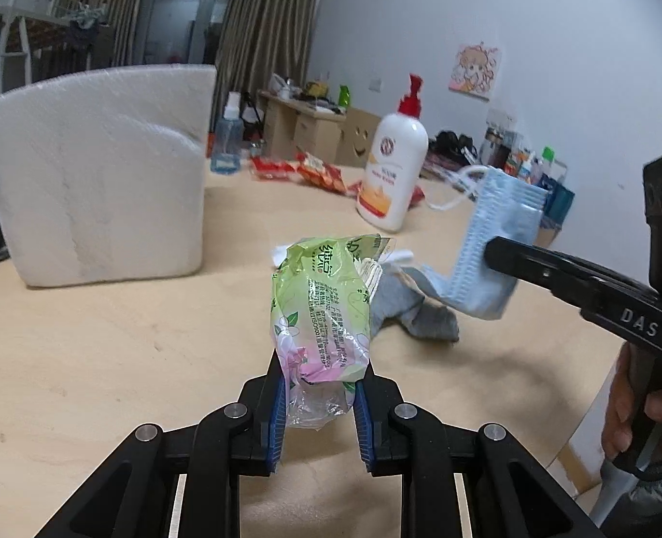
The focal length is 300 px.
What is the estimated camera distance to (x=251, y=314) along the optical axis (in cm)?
20.6

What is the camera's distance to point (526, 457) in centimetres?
5.4

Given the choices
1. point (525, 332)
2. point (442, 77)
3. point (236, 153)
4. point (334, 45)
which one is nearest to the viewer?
point (525, 332)

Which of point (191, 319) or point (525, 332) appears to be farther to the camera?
point (525, 332)

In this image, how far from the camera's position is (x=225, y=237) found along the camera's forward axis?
11.01 inches

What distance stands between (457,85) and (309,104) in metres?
1.230

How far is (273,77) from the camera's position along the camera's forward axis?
2.456 metres

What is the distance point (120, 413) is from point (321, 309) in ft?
0.420

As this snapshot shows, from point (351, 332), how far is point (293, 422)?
41 millimetres

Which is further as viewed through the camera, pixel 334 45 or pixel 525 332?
pixel 334 45

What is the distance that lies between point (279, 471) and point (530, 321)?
312mm

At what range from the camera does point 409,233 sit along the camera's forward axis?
0.388 meters

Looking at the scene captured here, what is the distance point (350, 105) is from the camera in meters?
2.232

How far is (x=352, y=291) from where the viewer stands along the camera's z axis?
4.42 inches

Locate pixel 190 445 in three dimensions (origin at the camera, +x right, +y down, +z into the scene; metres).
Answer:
(-0.038, 0.048, 0.065)

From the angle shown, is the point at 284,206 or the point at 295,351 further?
the point at 284,206

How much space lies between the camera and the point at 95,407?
11.3 centimetres

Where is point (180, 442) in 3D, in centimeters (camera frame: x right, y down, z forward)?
(-4.2, 4.9, 6.5)

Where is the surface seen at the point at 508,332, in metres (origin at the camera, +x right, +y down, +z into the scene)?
(0.180, 0.063, 0.259)

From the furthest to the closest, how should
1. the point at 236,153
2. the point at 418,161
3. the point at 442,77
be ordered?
the point at 442,77, the point at 236,153, the point at 418,161

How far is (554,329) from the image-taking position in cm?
28.6

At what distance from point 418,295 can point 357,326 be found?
5.81 inches

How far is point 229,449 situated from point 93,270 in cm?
19.8
